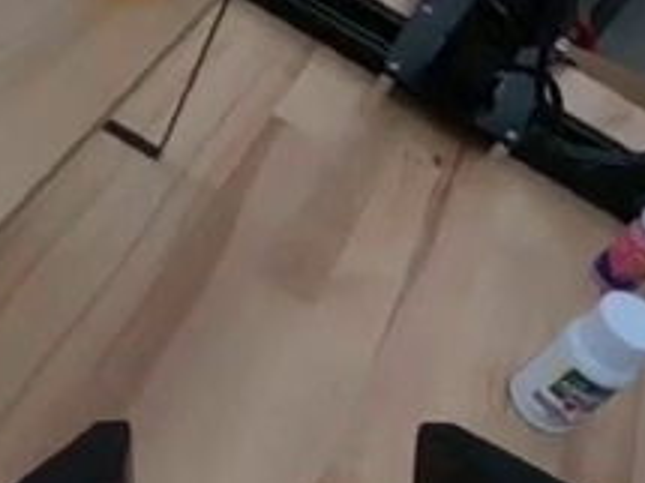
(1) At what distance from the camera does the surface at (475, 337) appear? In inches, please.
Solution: The depth is 26.3 in.
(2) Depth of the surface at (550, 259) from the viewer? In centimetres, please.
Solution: 76.2 cm.
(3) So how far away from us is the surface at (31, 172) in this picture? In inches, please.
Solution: Approximately 15.3 in.
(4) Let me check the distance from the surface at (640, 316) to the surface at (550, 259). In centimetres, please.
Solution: That's roughly 17.2 cm.
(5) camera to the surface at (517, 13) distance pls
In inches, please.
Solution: Around 29.6 in.
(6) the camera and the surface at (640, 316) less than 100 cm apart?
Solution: Yes
